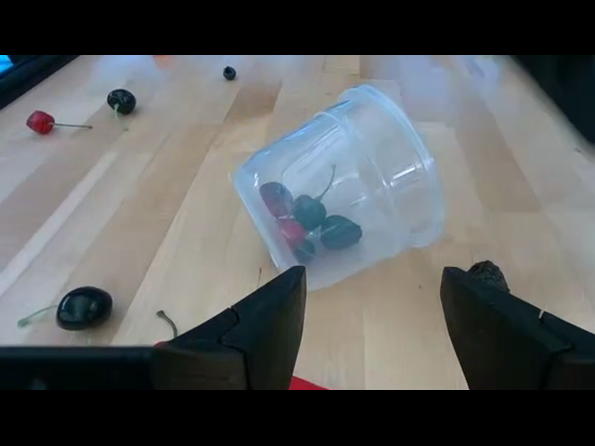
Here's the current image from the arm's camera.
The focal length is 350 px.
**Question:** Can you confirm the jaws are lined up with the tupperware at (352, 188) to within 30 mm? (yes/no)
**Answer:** yes

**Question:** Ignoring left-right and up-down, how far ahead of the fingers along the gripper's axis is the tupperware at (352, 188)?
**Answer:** 62 mm

